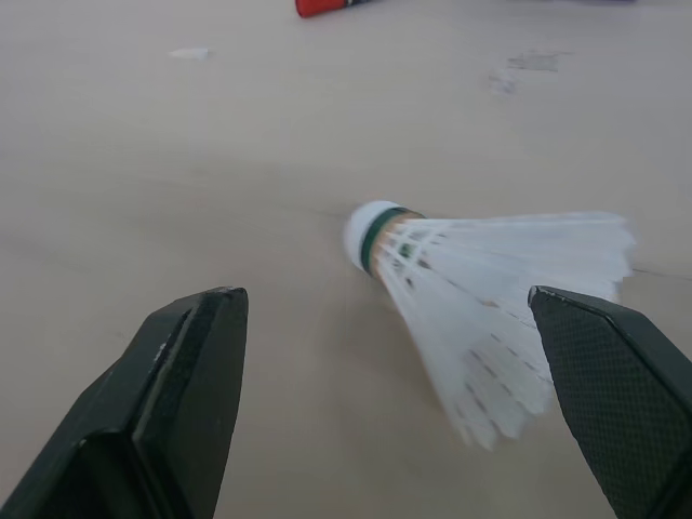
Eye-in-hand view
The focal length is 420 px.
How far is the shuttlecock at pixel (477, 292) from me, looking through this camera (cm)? 11.6 cm.
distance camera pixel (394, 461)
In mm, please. 100 mm.
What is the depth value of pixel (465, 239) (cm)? 12.3 cm.
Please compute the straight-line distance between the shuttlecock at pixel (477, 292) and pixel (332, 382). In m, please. 0.047 m.
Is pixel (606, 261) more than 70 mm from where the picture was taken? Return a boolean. True
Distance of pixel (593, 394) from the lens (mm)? 75 mm.
